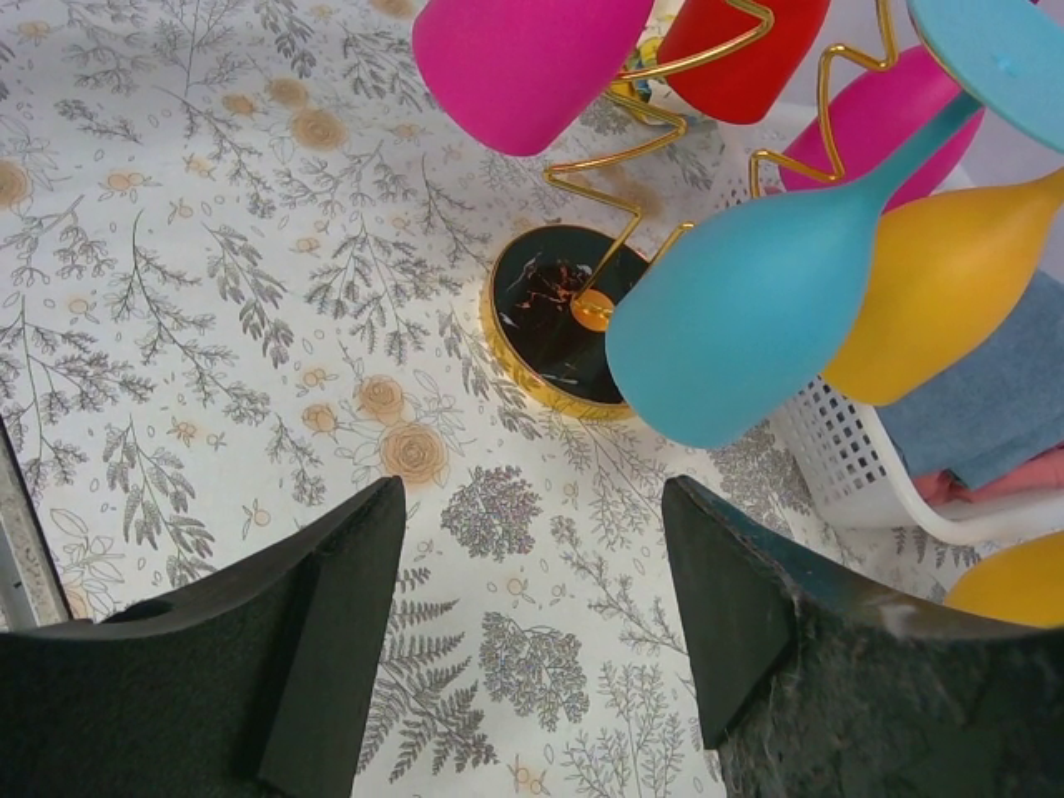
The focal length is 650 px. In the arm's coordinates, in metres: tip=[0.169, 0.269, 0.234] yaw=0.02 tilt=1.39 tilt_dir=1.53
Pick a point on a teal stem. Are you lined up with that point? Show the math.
Teal stem: at (933, 137)
Going straight down, the gripper lands at: (398, 642)
Error right in the image ≈ 0.114 m
Error up in the image ≈ 0.114 m
Image right, in the arm's axes = (cos(yaw), sin(yaw)) = (cos(0.02), sin(0.02)) = (1.000, 0.020)
Image up, in the arm's axes = (-sin(yaw), cos(yaw)) = (-0.020, 1.000)
Move = error right × image right + error up × image up = 0.114 × (1.000, 0.020) + 0.114 × (-0.020, 1.000) = (0.112, 0.116) m
Goal = tip + move = (0.169, 0.269) + (0.112, 0.116) = (0.281, 0.385) m
Distance to move = √(0.112² + 0.116²) = 0.161 m
Lined up (within 0.02 m)? 0.161 ≥ 0.02, so no
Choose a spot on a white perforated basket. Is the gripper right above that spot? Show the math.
White perforated basket: at (848, 458)
Going straight down, the gripper lands at: (398, 642)
Error right in the image ≈ 0.266 m
Error up in the image ≈ 0.118 m
Image right, in the arm's axes = (cos(yaw), sin(yaw)) = (cos(0.02), sin(0.02)) = (1.000, 0.020)
Image up, in the arm's axes = (-sin(yaw), cos(yaw)) = (-0.020, 1.000)
Move = error right × image right + error up × image up = 0.266 × (1.000, 0.020) + 0.118 × (-0.020, 1.000) = (0.264, 0.123) m
Goal = tip + move = (0.169, 0.269) + (0.264, 0.123) = (0.433, 0.392) m
Distance to move = √(0.264² + 0.123²) = 0.291 m
Lined up (within 0.02 m)? 0.291 ≥ 0.02, so no
